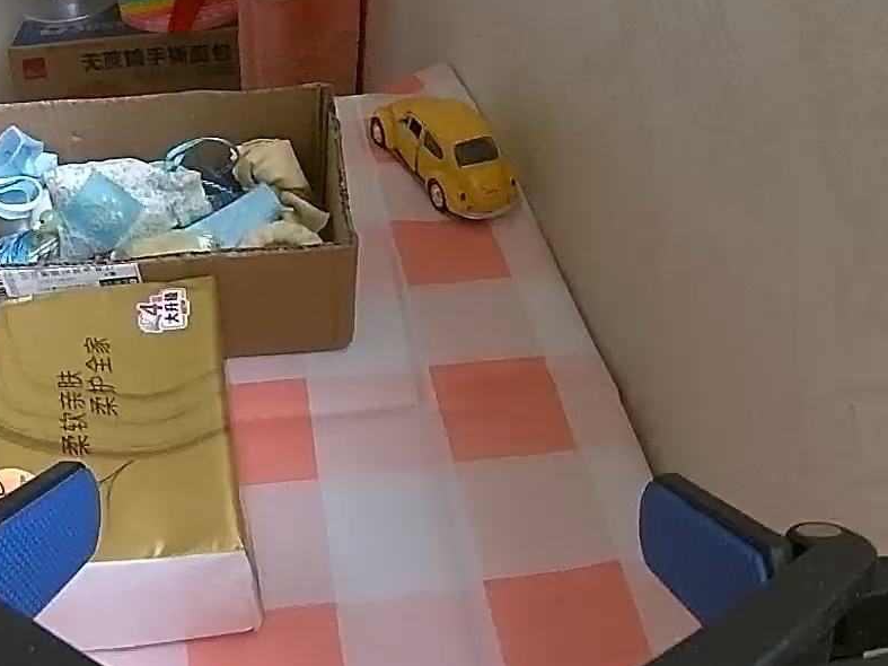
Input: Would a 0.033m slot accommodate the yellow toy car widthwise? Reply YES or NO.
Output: NO
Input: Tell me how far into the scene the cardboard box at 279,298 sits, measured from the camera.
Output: approx. 0.357m
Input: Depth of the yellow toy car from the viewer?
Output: approx. 0.465m
